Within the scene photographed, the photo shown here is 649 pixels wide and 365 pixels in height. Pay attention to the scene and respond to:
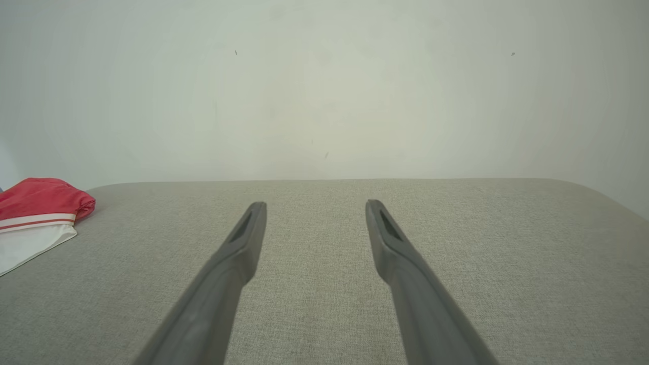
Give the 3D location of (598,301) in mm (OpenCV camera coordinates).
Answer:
(235, 86, 202)

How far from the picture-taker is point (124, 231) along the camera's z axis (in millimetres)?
347

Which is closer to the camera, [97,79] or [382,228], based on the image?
[382,228]

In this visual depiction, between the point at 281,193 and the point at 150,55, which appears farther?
the point at 150,55

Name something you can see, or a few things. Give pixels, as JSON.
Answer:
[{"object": "garment", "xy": [38, 213]}]

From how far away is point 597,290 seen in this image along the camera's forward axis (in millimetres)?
211

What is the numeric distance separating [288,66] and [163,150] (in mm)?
429

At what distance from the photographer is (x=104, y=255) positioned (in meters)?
0.305

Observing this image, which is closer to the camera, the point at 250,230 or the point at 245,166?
the point at 250,230

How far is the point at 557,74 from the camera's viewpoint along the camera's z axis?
481mm

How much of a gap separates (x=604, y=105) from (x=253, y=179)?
0.816 m

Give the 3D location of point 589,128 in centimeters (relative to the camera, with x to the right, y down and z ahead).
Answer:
(56.7, -16.0, 50.9)

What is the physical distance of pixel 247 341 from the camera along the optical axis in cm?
20.0

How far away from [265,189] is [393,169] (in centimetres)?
33.1

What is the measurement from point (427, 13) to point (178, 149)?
0.681m

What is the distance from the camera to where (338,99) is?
0.571 meters

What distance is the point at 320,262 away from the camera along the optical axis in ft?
0.874

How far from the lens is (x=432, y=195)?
1.254 ft
